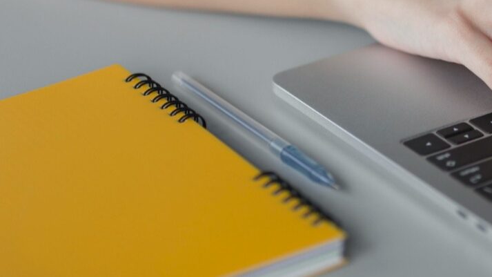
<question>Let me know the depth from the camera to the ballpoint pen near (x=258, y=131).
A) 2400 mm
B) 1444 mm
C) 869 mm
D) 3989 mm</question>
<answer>C</answer>
